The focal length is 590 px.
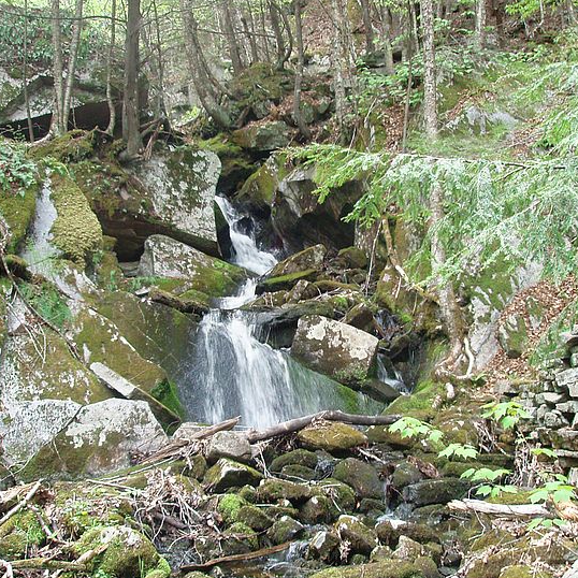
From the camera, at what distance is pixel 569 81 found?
3.82m

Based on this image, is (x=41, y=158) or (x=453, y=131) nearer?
(x=41, y=158)

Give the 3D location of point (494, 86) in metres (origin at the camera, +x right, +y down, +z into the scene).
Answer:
(4.96, -4.89, 14.47)

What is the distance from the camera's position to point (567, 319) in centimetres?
552

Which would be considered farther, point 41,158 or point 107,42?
point 107,42

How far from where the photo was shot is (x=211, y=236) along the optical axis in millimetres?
15393

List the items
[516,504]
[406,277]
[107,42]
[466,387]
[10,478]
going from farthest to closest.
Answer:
[107,42] > [406,277] > [466,387] > [10,478] > [516,504]

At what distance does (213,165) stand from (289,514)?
40.1ft

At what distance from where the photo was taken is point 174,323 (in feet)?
35.1

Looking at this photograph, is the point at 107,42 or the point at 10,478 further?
the point at 107,42

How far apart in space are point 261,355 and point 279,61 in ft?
42.9

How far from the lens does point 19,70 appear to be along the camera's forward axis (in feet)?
50.6

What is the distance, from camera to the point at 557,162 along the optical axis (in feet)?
12.8

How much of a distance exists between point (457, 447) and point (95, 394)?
6015mm

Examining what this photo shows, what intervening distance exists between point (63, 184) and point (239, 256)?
22.3 feet

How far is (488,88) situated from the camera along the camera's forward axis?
48.6 ft

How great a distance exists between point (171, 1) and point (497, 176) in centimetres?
1799

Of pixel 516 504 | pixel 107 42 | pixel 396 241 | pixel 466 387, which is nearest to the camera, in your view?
pixel 516 504

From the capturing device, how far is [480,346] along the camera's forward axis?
10.5 m

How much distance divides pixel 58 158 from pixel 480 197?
37.8 feet

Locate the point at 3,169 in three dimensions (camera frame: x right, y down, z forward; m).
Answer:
(-4.79, -2.01, 9.90)

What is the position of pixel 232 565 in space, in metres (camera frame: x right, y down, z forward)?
(-0.45, 2.22, 4.72)

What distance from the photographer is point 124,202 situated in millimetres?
14360
